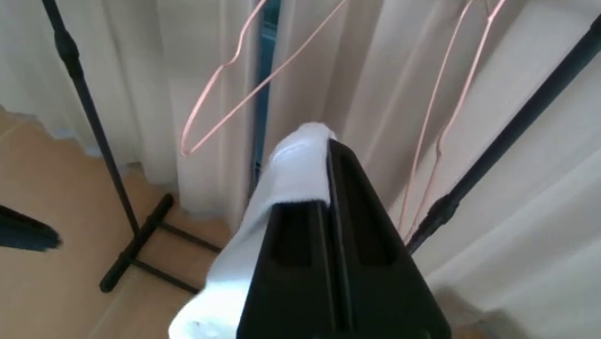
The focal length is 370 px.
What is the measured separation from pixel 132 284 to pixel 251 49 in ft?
3.02

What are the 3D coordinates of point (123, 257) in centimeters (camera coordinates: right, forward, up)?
(-59.8, 123.0, -30.0)

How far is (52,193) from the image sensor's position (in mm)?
1364

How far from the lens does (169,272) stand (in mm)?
1256

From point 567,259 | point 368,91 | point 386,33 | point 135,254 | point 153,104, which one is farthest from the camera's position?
point 135,254

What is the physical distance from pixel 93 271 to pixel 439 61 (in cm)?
122.0

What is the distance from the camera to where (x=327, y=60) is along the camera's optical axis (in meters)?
0.74

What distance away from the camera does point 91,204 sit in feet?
4.47

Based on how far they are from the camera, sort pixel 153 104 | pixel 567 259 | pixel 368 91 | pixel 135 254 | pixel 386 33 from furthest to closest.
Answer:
1. pixel 135 254
2. pixel 153 104
3. pixel 567 259
4. pixel 368 91
5. pixel 386 33

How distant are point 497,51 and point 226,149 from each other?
739 millimetres

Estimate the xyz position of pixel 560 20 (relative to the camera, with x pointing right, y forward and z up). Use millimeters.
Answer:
(362, 512, 207)

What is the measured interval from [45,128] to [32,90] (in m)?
0.27

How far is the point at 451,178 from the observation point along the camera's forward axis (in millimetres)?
863

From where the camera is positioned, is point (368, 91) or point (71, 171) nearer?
point (368, 91)

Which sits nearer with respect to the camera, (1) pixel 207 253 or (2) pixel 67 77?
(2) pixel 67 77

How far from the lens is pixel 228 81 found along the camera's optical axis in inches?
33.94

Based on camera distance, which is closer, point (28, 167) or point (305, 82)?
point (305, 82)

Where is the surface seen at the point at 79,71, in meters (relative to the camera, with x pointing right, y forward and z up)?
(-0.439, 0.716, 0.194)

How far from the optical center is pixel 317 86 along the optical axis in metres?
0.79

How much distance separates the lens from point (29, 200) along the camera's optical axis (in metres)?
1.33

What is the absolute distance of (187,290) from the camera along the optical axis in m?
1.22

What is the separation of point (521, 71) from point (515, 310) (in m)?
0.84

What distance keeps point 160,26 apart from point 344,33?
382 millimetres
